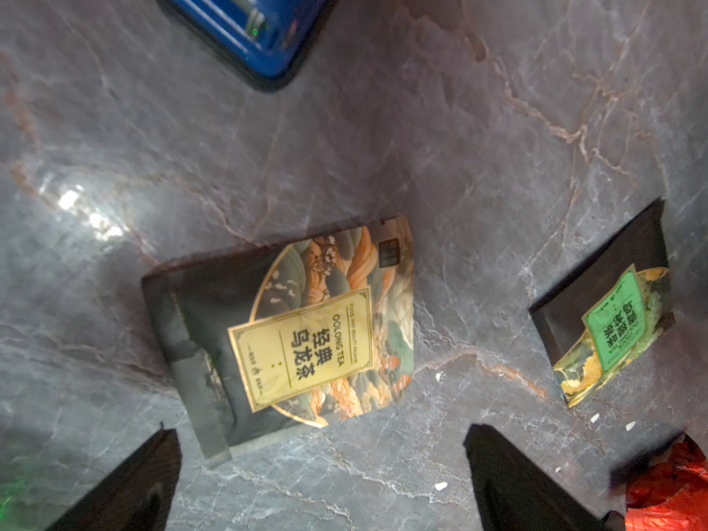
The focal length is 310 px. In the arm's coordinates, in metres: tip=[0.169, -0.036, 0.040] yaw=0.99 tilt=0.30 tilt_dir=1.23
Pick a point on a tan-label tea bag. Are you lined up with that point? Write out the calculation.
Tan-label tea bag: pixel (292, 331)
Where the gripper would land: (303, 377)
Offset right in the image ~ -0.003 m
Offset up in the image ~ 0.022 m
Image right, in the arm's axes = (cos(yaw), sin(yaw)) = (cos(0.99), sin(0.99)) = (0.549, 0.836)
Image up, in the arm's axes = (-sin(yaw), cos(yaw)) = (-0.836, 0.549)
Move = offset right * image right + offset up * image up = -0.003 * (0.549, 0.836) + 0.022 * (-0.836, 0.549) = (-0.020, 0.010) m
Goal = tip + move = (0.169, -0.036) + (-0.020, 0.010) = (0.149, -0.026) m
Length of the move = sqrt((-0.020)**2 + 0.010**2) = 0.022 m
Lined up (within 0.02 m)? 0.022 >= 0.02, so no
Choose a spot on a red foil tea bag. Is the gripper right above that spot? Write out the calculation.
Red foil tea bag: pixel (673, 495)
Where the gripper would land: (303, 377)
Offset right in the image ~ 0.259 m
Offset up in the image ~ -0.146 m
Image right, in the arm's axes = (cos(yaw), sin(yaw)) = (cos(0.99), sin(0.99)) = (0.549, 0.836)
Image up, in the arm's axes = (-sin(yaw), cos(yaw)) = (-0.836, 0.549)
Move = offset right * image right + offset up * image up = 0.259 * (0.549, 0.836) + (-0.146) * (-0.836, 0.549) = (0.264, 0.136) m
Goal = tip + move = (0.169, -0.036) + (0.264, 0.136) = (0.433, 0.100) m
Length of the move = sqrt(0.264**2 + 0.136**2) = 0.297 m
Lined up (within 0.02 m)? 0.297 >= 0.02, so no
